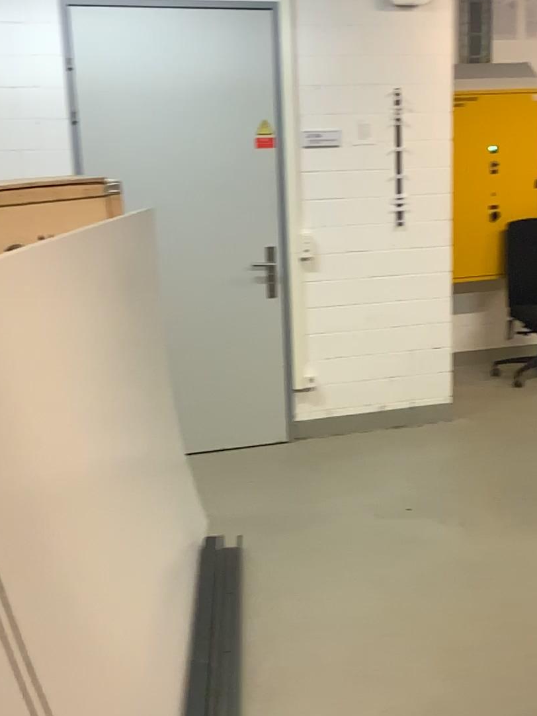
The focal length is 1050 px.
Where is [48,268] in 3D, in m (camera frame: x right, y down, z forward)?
(-0.57, -0.23, 2.78)

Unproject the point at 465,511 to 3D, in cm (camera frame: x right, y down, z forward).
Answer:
(87, 68, 459)

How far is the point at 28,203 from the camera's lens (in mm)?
3788

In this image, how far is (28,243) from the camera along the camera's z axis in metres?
2.77

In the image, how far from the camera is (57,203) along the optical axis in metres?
3.80

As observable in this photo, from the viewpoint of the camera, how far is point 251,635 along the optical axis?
11.4 ft

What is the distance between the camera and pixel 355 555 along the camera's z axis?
4.14 meters

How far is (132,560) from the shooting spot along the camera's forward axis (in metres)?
3.10

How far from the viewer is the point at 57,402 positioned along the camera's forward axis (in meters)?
2.71

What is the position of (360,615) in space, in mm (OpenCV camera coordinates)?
(318, 890, 3596)

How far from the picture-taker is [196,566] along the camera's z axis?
4.00m

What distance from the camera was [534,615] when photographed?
11.5ft
